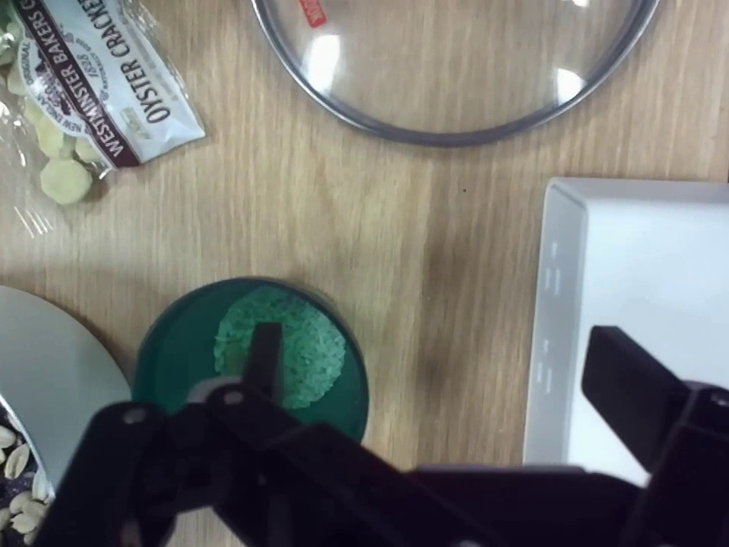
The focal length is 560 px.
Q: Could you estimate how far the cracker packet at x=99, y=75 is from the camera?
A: 23.0 cm.
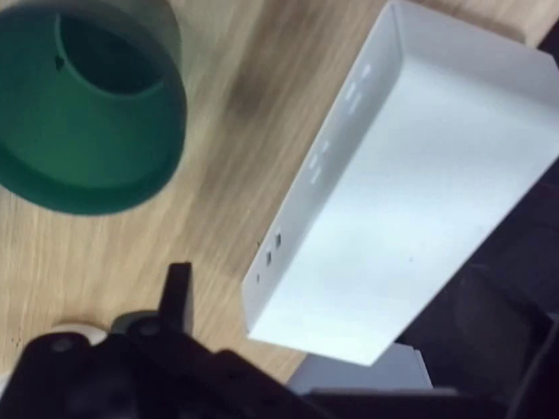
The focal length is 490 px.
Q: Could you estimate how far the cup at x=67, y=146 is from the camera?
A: 22.3 cm.
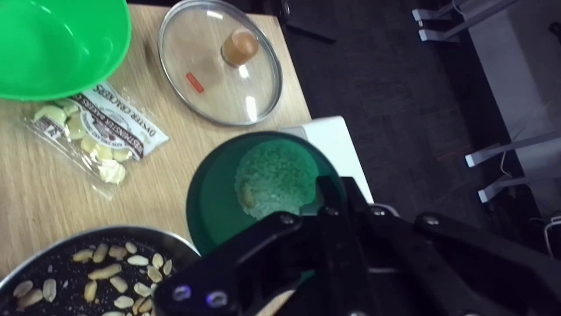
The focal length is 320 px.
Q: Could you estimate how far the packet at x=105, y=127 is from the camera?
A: 29.5 cm.
